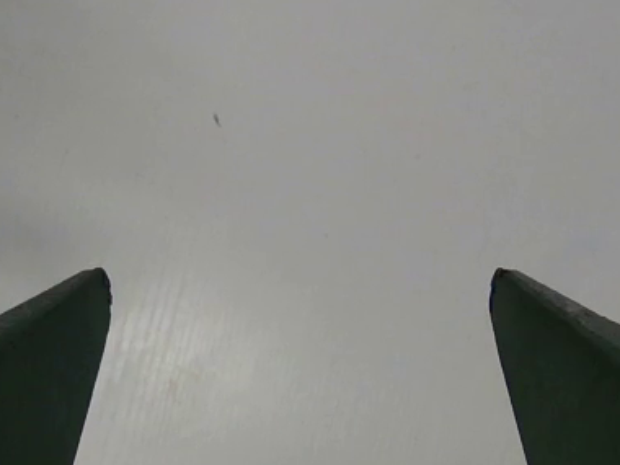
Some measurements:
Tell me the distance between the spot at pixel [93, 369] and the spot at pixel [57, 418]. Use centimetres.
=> 2.2 cm or so.
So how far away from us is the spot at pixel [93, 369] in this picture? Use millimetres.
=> I'd estimate 140 mm.
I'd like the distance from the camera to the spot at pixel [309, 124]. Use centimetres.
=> Approximately 35.7 cm.
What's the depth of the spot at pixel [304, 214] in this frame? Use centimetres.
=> Approximately 35.3 cm.
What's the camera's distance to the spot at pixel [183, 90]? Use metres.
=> The camera is 0.319 m from the spot at pixel [183, 90].
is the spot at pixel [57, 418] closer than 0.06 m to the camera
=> no
